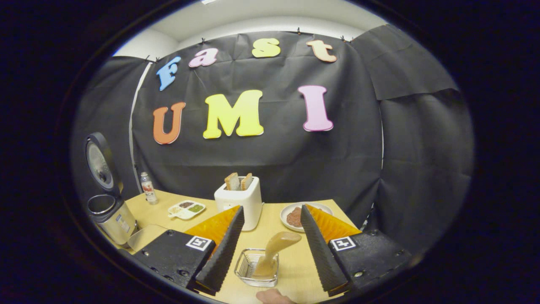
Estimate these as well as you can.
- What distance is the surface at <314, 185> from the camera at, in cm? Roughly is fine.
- 69cm
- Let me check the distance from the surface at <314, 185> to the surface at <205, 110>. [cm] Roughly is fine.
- 79cm
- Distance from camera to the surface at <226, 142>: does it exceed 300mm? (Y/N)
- Y
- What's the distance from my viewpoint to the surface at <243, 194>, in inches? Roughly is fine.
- 15in
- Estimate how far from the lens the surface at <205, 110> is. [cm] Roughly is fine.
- 70cm
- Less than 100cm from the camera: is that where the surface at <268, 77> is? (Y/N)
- Y
